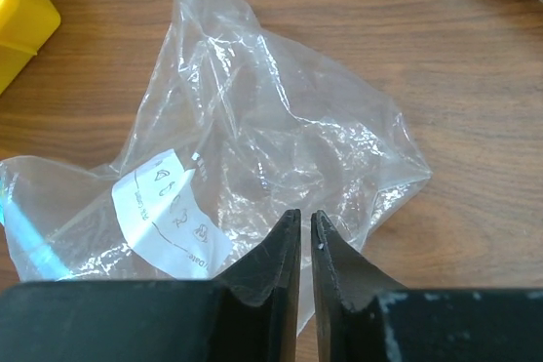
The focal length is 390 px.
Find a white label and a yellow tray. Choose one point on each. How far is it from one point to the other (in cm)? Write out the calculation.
White label: at (162, 222), depth ≈ 18.0 cm
Yellow tray: at (23, 18), depth ≈ 30.8 cm
Gap across the image ≈ 22.1 cm
Depth gap = 30.8 − 18.0 = 12.8 cm
Distance = √(gap across the image² + depth gap²) = √(22.1² + 12.8²) = 25.5 cm
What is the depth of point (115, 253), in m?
0.183
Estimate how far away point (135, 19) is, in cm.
32.2
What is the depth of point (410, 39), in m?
0.259
